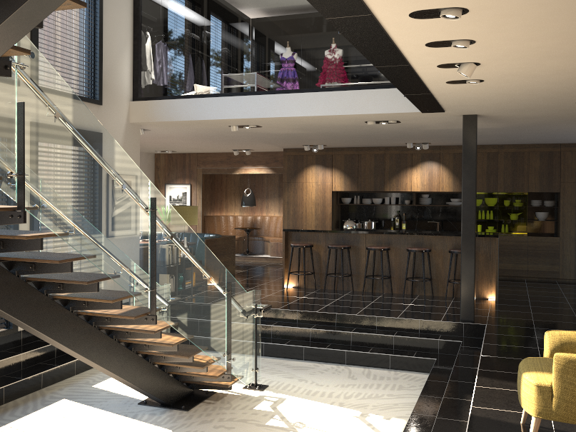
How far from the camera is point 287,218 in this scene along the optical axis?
46.9ft

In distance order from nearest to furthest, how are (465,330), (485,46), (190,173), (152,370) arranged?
1. (485,46)
2. (152,370)
3. (465,330)
4. (190,173)

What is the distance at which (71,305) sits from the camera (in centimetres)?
494

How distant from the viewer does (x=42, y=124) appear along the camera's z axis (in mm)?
3865

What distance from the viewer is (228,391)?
22.9 ft

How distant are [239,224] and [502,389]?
11784 millimetres

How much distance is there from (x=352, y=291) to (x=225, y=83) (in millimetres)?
22008

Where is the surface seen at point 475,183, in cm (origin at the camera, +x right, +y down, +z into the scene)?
(244, -42, 826)

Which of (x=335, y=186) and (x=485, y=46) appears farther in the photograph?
(x=335, y=186)

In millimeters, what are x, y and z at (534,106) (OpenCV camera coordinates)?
(2898, -1291, 7455)

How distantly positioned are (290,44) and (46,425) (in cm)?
2956

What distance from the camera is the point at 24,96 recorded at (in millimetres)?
3717

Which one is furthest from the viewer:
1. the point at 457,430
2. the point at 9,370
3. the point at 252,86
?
the point at 252,86

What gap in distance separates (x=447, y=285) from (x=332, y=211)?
4514 millimetres

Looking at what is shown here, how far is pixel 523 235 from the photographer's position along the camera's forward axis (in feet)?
41.8

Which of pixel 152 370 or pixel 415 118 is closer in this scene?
pixel 152 370

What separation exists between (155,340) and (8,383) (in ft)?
6.72

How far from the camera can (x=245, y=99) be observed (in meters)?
8.82

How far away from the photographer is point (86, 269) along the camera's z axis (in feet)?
19.8

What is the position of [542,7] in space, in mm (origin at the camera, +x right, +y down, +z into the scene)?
(1448, -1188, 3609)

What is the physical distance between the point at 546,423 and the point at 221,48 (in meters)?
30.3

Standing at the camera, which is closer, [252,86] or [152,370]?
[152,370]

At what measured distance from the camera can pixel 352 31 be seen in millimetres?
4084
